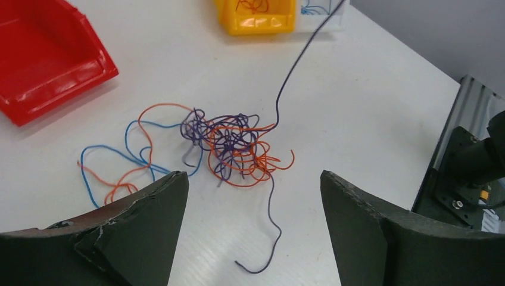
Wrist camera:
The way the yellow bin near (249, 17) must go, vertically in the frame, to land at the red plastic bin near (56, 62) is down.
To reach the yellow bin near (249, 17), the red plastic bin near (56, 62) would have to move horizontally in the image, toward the right.
